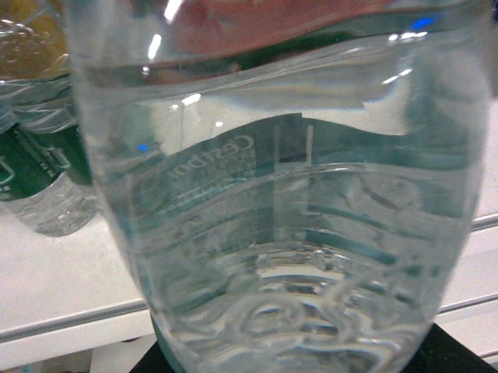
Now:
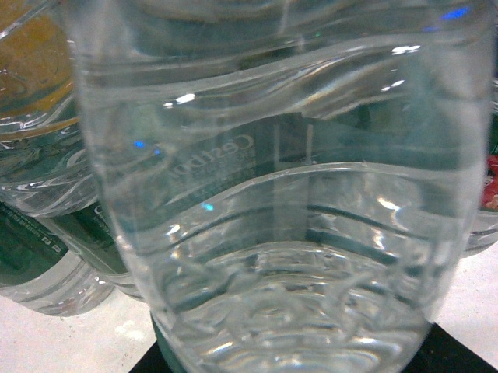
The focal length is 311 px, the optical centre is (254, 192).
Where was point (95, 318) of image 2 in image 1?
[75, 239]
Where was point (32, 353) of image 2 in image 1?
[29, 264]
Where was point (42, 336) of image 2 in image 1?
[36, 254]
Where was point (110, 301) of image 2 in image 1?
[86, 228]
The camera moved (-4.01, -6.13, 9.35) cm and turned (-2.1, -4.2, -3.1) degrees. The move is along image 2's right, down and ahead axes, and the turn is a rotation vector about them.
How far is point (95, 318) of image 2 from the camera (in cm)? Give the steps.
Match in image 1: (75, 239)
Lens distortion: small
With the camera's turn undone = (75, 239) rotated by (2.1, 4.2, 3.1) degrees = (103, 217)
Shift in y = 217 - 318 = -101 px
Pixels from centre = 217 - 192 = 25 px
Depth = (focal length · move down - pixels from centre · move ahead) / shift = (311 · (-6.13) - 25 · 9.35) / (-101) = (-1906.43 - 233.75) / (-101) = -2140.18 / (-101) = 21.2 cm
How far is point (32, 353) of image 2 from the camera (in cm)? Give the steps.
Match in image 1: (29, 264)
Lens distortion: small
With the camera's turn undone = (29, 264) rotated by (2.1, 4.2, 3.1) degrees = (60, 238)
Shift in y = 238 - 353 = -115 px
Pixels from centre = 238 - 192 = 46 px
Depth = (focal length · move down - pixels from centre · move ahead) / shift = (311 · (-6.13) - 46 · 9.35) / (-115) = (-1906.43 - 430.1) / (-115) = -2336.53 / (-115) = 20.3 cm
